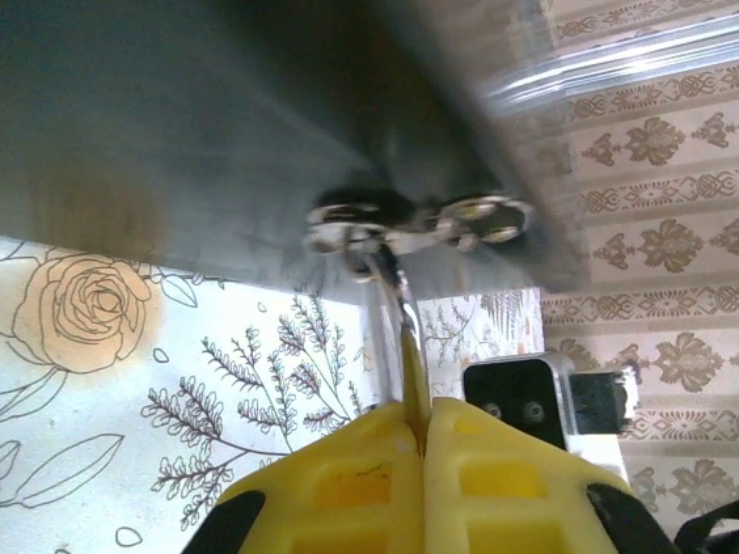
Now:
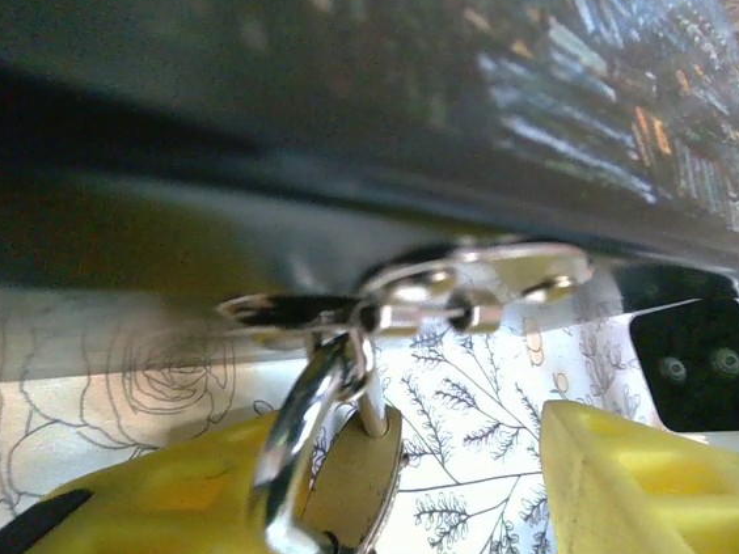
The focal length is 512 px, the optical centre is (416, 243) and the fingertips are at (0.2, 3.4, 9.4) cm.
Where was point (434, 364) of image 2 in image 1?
[295, 351]
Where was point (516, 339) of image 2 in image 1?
[358, 345]
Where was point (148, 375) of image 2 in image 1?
[74, 304]
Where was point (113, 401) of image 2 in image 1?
[41, 321]
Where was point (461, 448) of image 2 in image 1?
[301, 425]
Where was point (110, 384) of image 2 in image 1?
[42, 306]
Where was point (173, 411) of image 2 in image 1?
[89, 342]
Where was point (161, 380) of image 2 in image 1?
[84, 311]
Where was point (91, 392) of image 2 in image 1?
[24, 309]
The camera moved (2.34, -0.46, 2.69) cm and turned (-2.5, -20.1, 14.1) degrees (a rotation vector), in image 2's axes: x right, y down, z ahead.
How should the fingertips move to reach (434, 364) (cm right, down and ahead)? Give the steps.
In image 1: (295, 351)
Lens distortion: small
With the camera's turn undone = (295, 351) rotated by (2.5, 20.1, -14.1) degrees = (502, 330)
Shift in x = 502 - 434 = 68 px
Pixels from centre = 502 - 416 = 86 px
Depth = (focal length · move right - pixels from centre · move ahead) / shift = (512 · 2.34 - 86 · 2.69) / 68 = (1198.08 - 231.34) / 68 = 966.74 / 68 = 14.2 cm
Right of the camera = (x - centre x) · depth / focal length = (434 - 416) · 14.2 / 512 = 0.5 cm
Down from the camera = (y - centre y) · depth / focal length = (364 - 243) · 14.2 / 512 = 3.4 cm
From the fingertips = (right, down, depth) - fingertips = (0.5, 3.4, 14.2) - (0.2, 3.4, 9.4) = (0.3, 0.0, 4.8) cm
If I closed now, would that point be between the fingertips? no
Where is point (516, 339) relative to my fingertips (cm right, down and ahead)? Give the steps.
In image 1: (358, 345)
Lens distortion: small
With the camera's turn undone = (358, 345) rotated by (2.5, 20.1, -14.1) degrees = (563, 313)
Shift in x = 563 - 516 = 47 px
Pixels from centre = 563 - 416 = 147 px
Depth = (focal length · move right - pixels from centre · move ahead) / shift = (512 · 2.34 - 147 · 2.69) / 47 = (1198.08 - 395.43) / 47 = 802.65 / 47 = 17.1 cm
Right of the camera = (x - centre x) · depth / focal length = (516 - 416) · 17.1 / 512 = 3.3 cm
Down from the camera = (y - centre y) · depth / focal length = (339 - 243) · 17.1 / 512 = 3.2 cm
From the fingertips = (right, down, depth) - fingertips = (3.3, 3.2, 17.1) - (0.2, 3.4, 9.4) = (3.1, -0.2, 7.7) cm
If I closed now, would that point be between the fingertips? no
